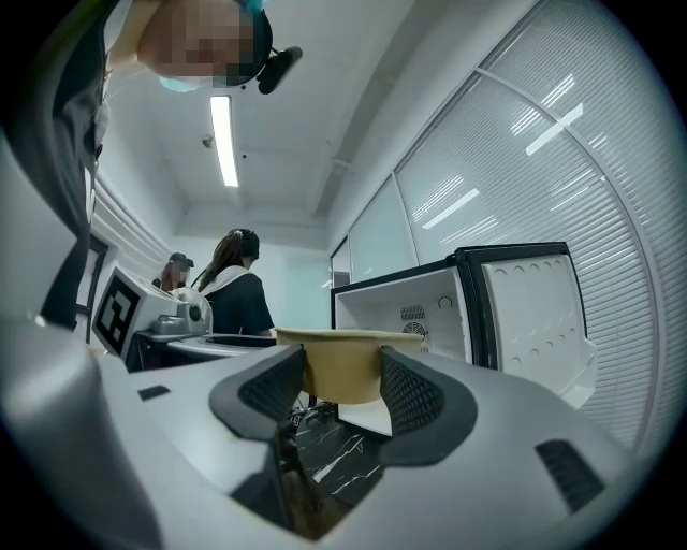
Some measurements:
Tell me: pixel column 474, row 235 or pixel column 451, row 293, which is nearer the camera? Pixel column 451, row 293
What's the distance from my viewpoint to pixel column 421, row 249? Roughly 104.7 cm
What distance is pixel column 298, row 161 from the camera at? Roughly 222.0 cm
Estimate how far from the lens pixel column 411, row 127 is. Roughly 105.8 cm
